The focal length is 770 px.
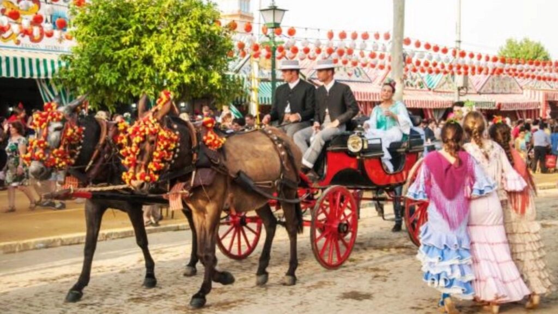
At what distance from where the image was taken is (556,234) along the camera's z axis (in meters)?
11.7

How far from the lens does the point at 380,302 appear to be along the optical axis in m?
7.33

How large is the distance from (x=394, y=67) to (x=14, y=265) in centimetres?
1063

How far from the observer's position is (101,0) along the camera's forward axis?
1788 cm

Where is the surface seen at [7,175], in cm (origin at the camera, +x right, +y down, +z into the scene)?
(-516, 36, 1475)

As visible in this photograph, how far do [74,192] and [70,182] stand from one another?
0.14m

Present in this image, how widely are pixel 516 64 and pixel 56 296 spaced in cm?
2967

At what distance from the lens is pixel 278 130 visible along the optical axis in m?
9.12

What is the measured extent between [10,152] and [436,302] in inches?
391

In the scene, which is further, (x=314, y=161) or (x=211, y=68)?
(x=211, y=68)

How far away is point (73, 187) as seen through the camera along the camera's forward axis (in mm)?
7594

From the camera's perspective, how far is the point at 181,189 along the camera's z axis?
731 cm

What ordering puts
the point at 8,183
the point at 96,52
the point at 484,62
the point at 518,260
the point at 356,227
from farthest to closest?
the point at 484,62 > the point at 96,52 > the point at 8,183 > the point at 356,227 > the point at 518,260

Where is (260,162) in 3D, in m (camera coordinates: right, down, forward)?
(-0.20, 0.06, 8.36)

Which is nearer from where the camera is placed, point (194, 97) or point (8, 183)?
point (8, 183)

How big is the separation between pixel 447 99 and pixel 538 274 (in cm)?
2891

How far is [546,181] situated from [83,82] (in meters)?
14.0

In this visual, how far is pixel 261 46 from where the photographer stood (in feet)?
74.9

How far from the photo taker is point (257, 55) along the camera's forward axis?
76.5 ft

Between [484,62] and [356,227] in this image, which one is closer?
[356,227]

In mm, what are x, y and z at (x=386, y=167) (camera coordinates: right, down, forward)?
(1430, 135, 10344)

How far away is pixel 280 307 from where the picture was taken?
7.25 meters

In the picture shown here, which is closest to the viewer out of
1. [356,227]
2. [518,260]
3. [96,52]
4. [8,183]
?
[518,260]
